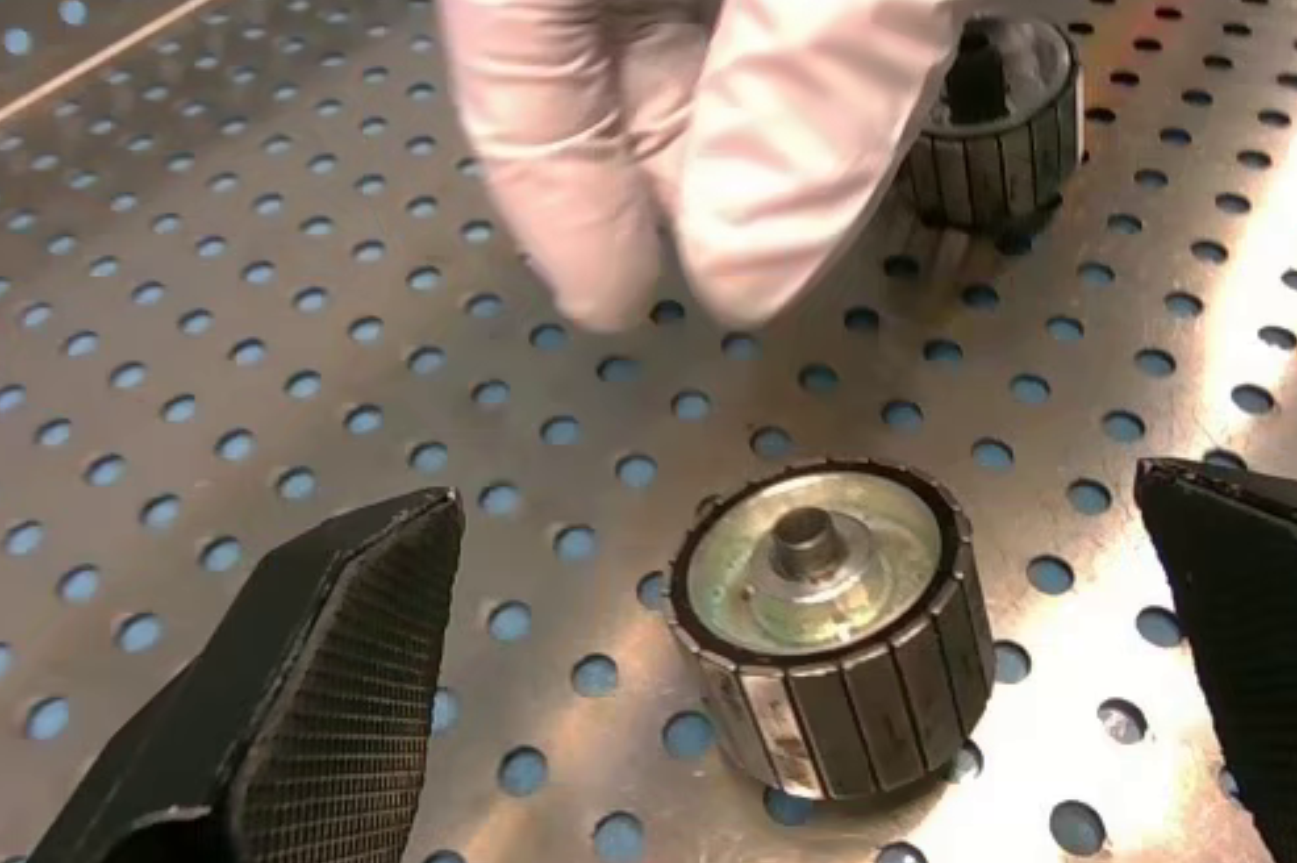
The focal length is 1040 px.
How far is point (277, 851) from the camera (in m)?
0.06
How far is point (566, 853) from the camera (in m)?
0.16
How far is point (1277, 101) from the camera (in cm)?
27.4
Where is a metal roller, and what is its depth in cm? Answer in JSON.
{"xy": [824, 611], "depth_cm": 14.1}
